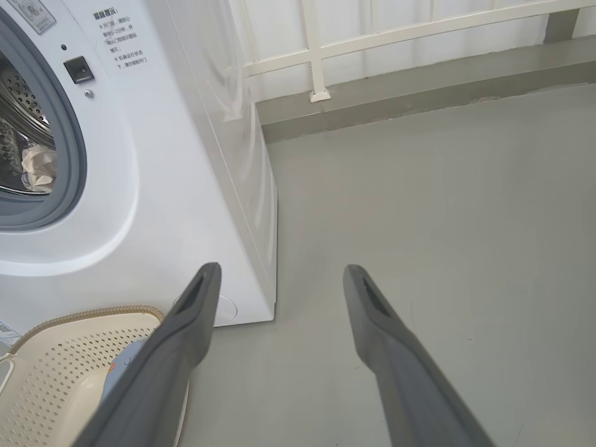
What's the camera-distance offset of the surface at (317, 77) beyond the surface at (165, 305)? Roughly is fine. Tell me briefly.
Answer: The surface at (317, 77) is farther by 54 centimeters.
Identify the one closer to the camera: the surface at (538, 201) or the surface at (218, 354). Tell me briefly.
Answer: Closer: the surface at (218, 354)
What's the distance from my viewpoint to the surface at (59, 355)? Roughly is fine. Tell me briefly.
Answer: That's 49 centimeters.
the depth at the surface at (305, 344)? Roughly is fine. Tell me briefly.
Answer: 50 centimeters or so.
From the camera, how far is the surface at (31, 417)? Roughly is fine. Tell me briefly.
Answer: That's 44 centimeters.
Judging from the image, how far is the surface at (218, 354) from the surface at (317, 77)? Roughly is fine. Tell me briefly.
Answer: 88 centimeters or so.
